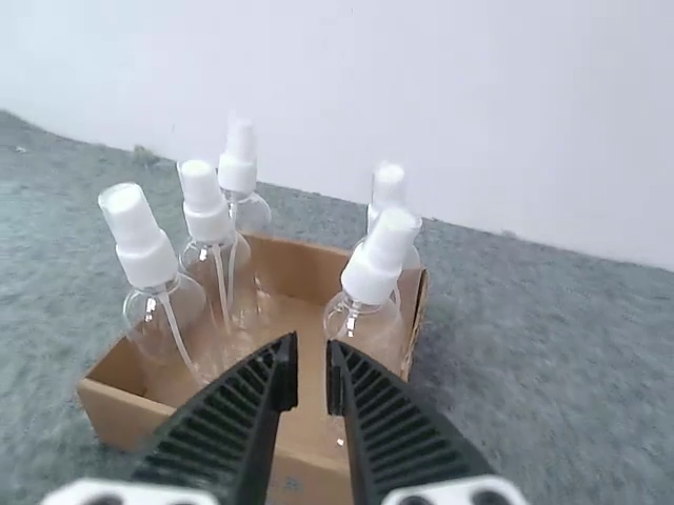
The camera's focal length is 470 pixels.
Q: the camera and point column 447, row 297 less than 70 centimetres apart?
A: Yes.
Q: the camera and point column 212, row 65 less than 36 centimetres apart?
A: No.
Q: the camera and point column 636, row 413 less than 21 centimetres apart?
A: No.
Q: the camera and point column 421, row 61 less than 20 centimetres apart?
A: No.
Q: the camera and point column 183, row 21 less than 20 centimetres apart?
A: No.
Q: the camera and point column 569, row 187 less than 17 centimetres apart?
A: No.
